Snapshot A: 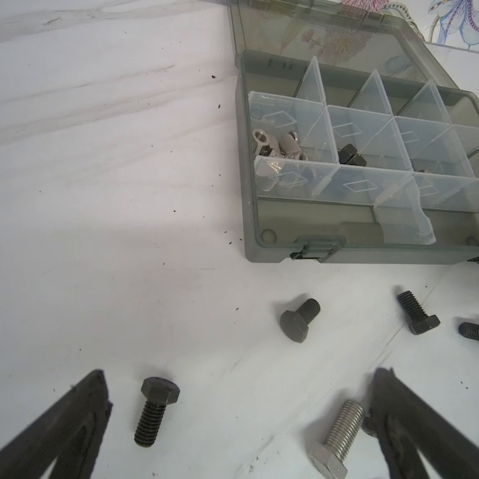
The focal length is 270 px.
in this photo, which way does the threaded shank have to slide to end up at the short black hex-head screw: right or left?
left

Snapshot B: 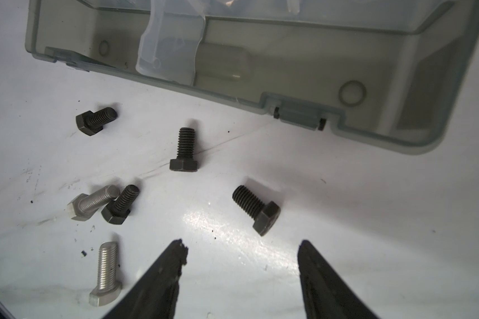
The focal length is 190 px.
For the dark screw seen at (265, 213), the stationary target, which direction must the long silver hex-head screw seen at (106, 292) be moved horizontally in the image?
right

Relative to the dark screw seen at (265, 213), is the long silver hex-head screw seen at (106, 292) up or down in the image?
down

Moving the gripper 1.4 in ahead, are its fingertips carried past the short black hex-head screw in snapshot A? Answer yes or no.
no

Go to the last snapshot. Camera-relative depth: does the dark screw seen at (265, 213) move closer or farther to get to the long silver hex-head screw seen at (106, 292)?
farther

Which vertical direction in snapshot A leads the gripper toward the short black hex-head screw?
down

